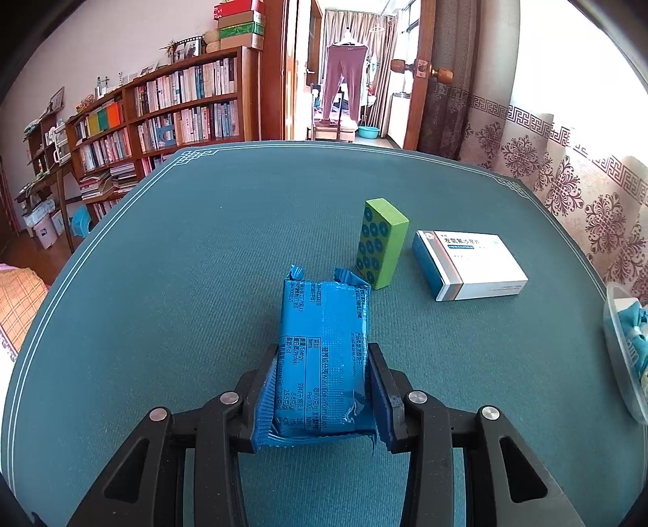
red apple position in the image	not visible
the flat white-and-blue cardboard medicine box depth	17.8 centimetres
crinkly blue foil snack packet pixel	(x=324, y=357)
